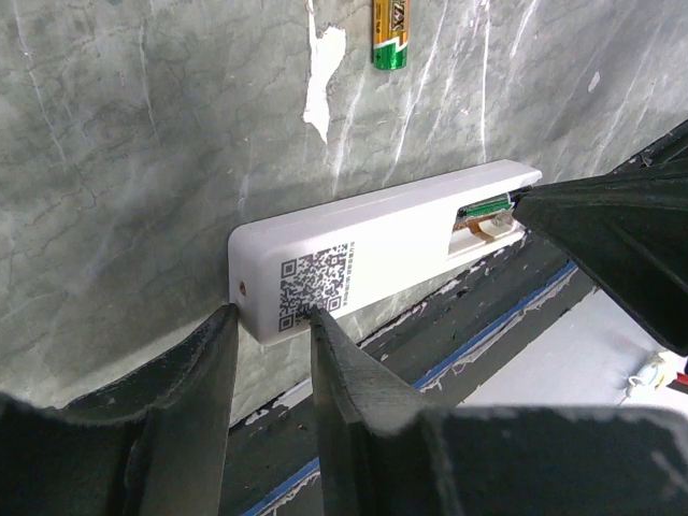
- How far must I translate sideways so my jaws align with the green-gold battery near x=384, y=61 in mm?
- 33 millimeters to the right.
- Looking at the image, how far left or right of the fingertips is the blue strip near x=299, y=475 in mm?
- Maybe 9 millimeters to the right.
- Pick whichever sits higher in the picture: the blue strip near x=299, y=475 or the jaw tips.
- In the picture, the jaw tips appear higher than the blue strip near x=299, y=475.
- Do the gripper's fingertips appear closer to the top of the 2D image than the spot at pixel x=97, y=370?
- Yes.
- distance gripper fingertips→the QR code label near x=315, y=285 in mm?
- About 17 millimeters straight-line.
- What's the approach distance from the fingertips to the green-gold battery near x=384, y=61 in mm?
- 56 millimeters or so.
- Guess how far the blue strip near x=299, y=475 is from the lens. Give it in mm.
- It's 234 millimeters away.
